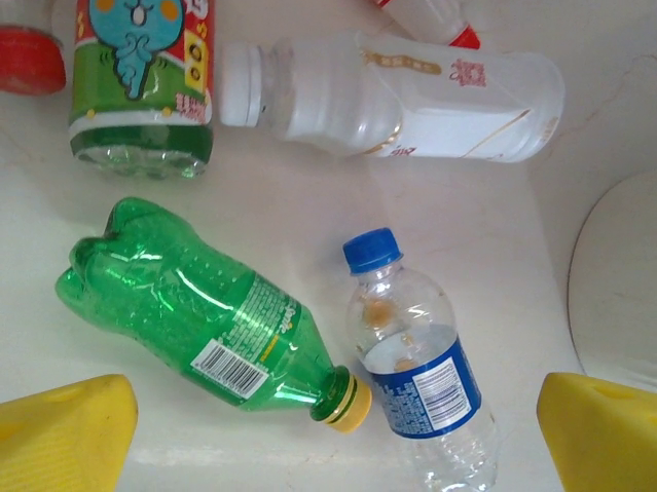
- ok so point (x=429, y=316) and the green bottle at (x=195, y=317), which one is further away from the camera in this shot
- point (x=429, y=316)
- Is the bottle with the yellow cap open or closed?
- It is closed, with its cap on.
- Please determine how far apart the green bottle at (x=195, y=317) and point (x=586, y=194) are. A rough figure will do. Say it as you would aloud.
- thirty-two centimetres
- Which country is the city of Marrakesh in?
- Marrakesh is in Morocco.
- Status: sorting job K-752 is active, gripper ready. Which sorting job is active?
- Job K-752
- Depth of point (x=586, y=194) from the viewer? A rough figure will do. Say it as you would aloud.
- thirty-three centimetres
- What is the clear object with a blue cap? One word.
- Bottle
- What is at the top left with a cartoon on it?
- It is a bottle with a colorful cartoon label.
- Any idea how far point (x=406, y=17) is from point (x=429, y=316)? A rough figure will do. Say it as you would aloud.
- nineteen centimetres
